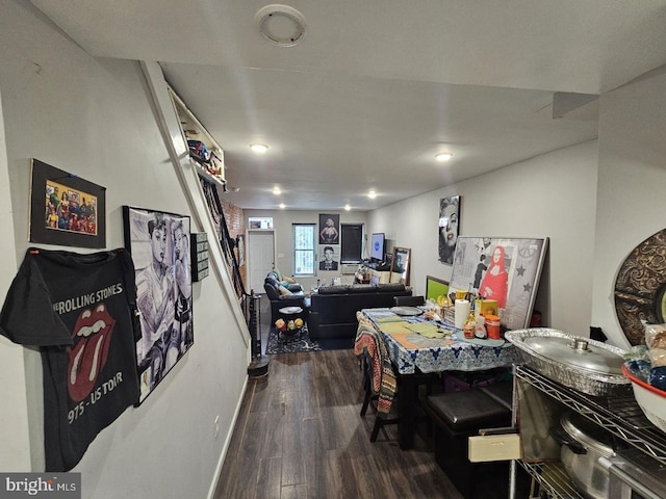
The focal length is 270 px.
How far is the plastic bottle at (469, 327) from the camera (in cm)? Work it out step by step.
Endpoints: (470, 314), (468, 339)
True span ≈ 20.8 cm
Span in pixels = √((470 - 468)² + (339 - 314)²) = 25 px
Depth = focal length × true span / span in pixels = 270 × 20.8 / 25 = 224.6 cm
